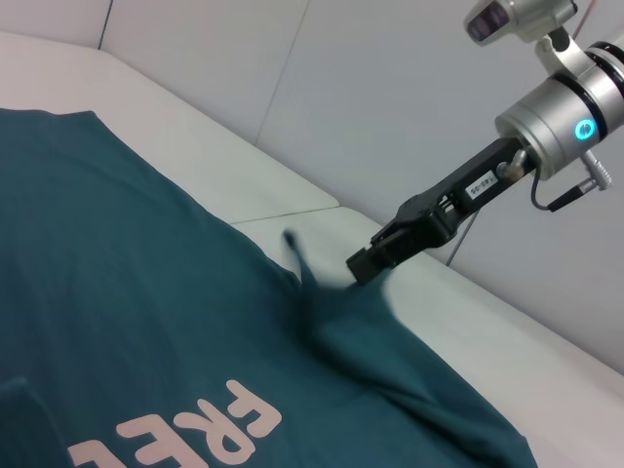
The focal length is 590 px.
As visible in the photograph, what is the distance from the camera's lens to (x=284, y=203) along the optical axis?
31.83 inches

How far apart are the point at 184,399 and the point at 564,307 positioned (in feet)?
1.921

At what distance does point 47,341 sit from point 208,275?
181 millimetres

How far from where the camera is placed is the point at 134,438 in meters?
0.341

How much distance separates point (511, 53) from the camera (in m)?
0.782

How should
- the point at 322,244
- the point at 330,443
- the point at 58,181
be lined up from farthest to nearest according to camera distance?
the point at 322,244 > the point at 58,181 > the point at 330,443

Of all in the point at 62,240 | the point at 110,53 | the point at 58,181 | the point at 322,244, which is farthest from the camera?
the point at 110,53

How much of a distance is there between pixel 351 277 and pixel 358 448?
0.281 meters

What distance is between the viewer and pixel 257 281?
570mm

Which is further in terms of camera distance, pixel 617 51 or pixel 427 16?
pixel 427 16

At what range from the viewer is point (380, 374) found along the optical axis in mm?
503

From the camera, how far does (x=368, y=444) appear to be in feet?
1.384

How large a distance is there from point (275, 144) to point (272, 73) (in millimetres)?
115

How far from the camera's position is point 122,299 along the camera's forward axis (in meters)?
0.455

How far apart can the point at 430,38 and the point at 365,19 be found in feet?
0.352

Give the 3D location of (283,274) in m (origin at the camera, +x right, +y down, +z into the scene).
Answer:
(-0.022, 0.037, 0.591)

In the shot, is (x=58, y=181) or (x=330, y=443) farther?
(x=58, y=181)

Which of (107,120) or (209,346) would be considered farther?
(107,120)

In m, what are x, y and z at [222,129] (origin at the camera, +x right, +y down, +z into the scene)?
(-0.142, -0.185, 1.016)

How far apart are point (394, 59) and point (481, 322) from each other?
1.303 feet

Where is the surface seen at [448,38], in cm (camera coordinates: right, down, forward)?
(19.5, -27.3, 82.2)

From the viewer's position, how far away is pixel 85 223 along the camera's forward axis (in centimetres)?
53.5

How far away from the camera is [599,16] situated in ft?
2.374
